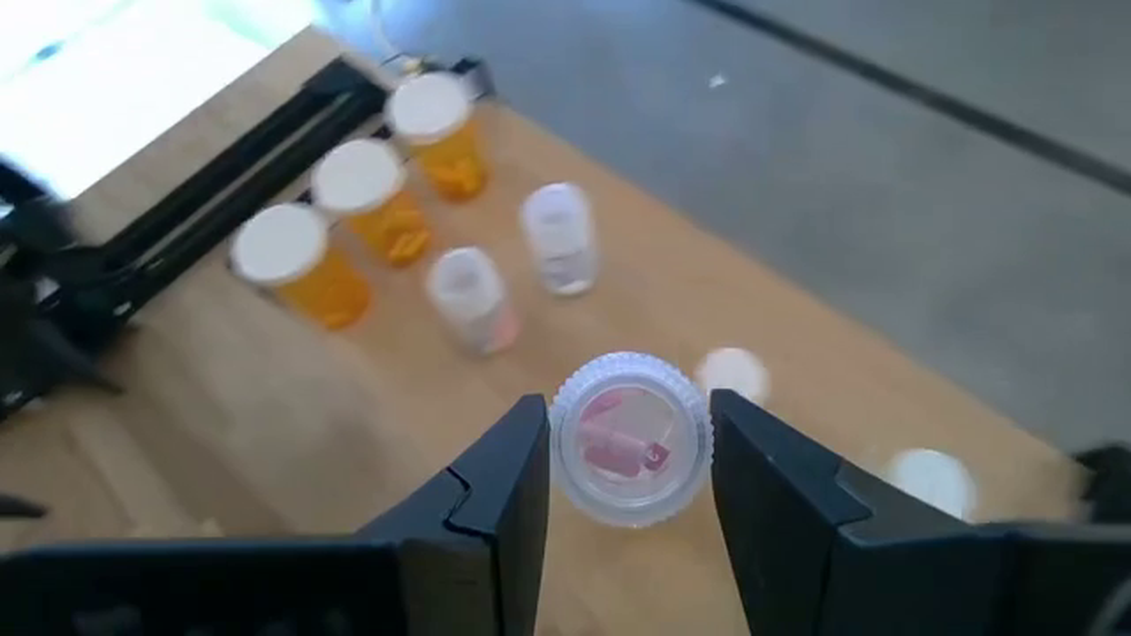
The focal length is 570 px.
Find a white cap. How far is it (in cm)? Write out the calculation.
Position in the image: (280, 244)
Opposite edges: (233, 268), (326, 221)
Size in pixels = √((326 − 233)² + (268 − 221)²) = 104 px
Physical size ≈ 5.0 cm
Depth = focal length × physical size / size in pixels = 570 × 5.0 / 104 = 27.4 cm
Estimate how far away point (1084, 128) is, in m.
1.338
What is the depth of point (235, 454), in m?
0.461
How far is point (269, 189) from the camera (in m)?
0.571
